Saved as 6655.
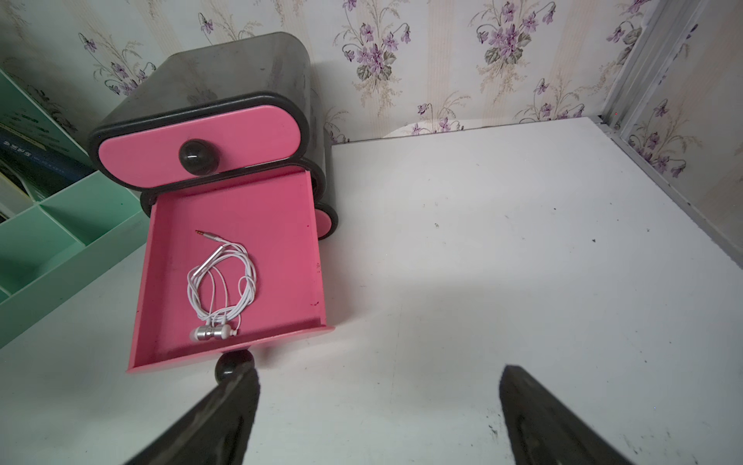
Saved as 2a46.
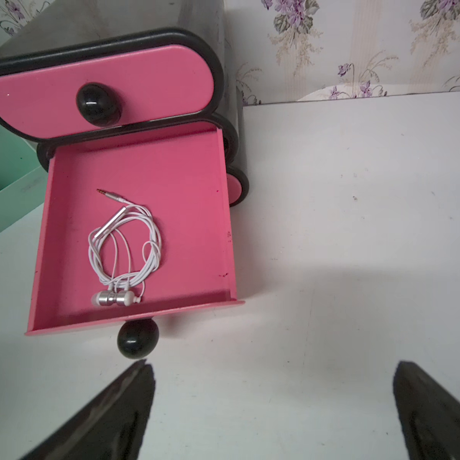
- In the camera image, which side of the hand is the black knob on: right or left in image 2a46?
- left
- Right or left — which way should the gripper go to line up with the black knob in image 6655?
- left
